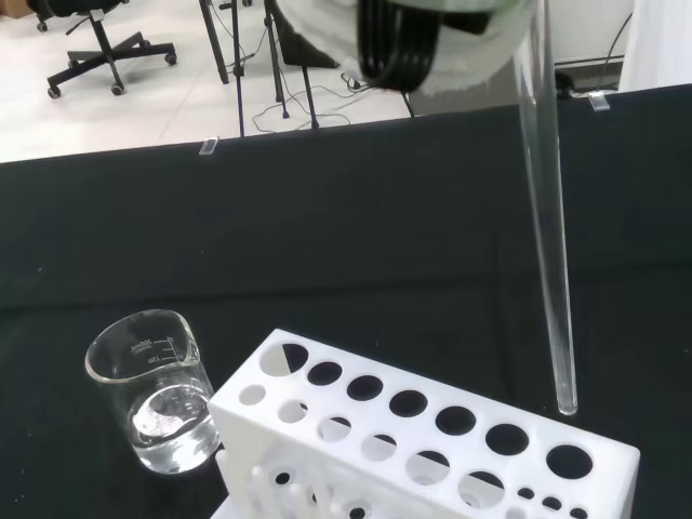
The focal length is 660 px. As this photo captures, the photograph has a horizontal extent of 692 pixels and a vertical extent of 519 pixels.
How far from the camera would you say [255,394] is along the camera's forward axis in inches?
15.91

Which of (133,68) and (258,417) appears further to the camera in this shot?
(133,68)

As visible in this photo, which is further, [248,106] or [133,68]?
[133,68]

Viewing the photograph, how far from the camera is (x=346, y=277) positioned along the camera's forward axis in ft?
2.030

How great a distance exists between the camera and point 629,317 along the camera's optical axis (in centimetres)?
52.3

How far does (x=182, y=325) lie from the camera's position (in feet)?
1.463

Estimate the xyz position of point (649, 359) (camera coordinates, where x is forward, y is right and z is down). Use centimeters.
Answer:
(48.7, 21.9, 7.2)

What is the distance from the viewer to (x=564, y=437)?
0.337 m

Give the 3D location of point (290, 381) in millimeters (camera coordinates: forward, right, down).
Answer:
(399, -36, 73)

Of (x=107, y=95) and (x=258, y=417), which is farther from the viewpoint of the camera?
(x=107, y=95)

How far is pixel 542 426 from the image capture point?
1.128 ft

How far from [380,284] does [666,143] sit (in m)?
0.369

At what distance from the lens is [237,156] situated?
2.815 feet

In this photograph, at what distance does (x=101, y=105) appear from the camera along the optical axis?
3.210m

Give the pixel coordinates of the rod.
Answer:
(545, 227)

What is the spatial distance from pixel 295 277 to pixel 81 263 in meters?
0.246

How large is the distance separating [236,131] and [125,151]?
6.067 feet

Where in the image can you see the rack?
[434, 427]

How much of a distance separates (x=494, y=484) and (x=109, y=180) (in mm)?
644
